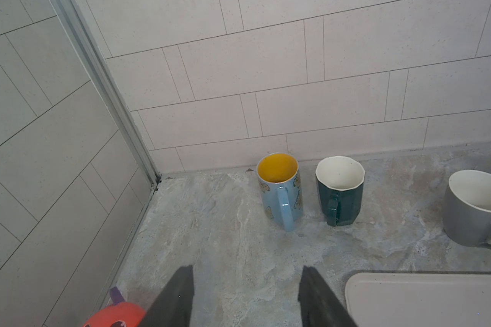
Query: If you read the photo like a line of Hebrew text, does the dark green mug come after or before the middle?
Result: Before
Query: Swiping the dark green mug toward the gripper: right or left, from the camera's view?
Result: Left
